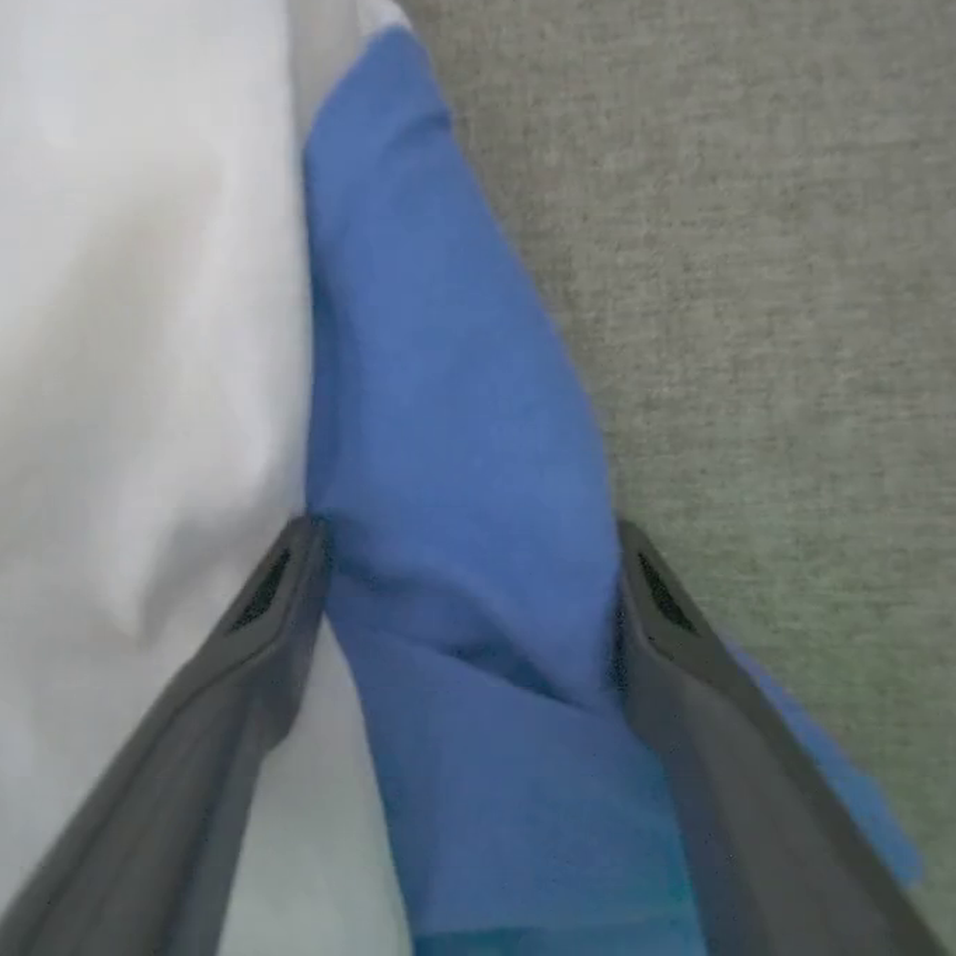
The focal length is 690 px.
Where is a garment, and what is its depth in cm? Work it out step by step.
Pixel: (459, 495)
Endpoints: (334, 533), (606, 478)
Apparent size = sqrt((606 - 334)^2 + (533 - 478)^2) = 278 px
True size: about 4.0 cm
Distance = focal length * true size / apparent size = 690 * 4.0 / 278 = 9.9 cm
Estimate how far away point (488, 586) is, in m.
0.095
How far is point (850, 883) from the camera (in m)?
0.054
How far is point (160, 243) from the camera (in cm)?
10.7
